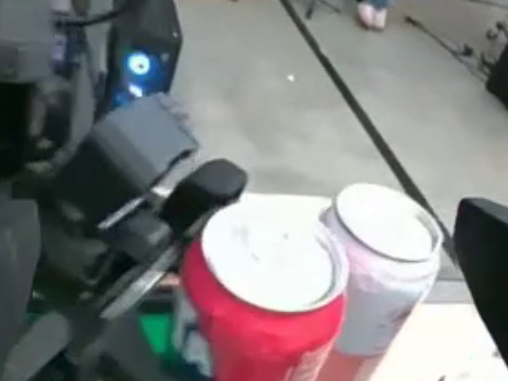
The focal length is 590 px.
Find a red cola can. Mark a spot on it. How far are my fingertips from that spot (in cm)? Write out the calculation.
Where the fingertips would meet: pixel (261, 227), depth ≈ 10.9 cm
Red cola can: pixel (266, 267), depth ≈ 21.8 cm
Forward = object depth - fingertip depth = 21.8 - 10.9 = 10.9 cm
Right of the fingertips ≈ 1.3 cm
Down from the fingertips ≈ 3.3 cm
Total distance = √(forward² + right² + down²) = √(10.9² + 1.3² + 3.3²) = 11.5 cm
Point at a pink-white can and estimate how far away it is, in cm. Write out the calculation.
Position in the image: (379, 225)
Opposite edges: (370, 376), (384, 187)
Size in the image = √((384 - 370)² + (376 - 187)²) = 190 px
True size ≈ 10.3 cm
Depth = focal length × true size / size in the image = 590 × 10.3 / 190 = 32.0 cm
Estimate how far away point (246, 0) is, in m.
3.863
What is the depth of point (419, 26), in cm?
412.3
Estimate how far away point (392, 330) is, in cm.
29.9
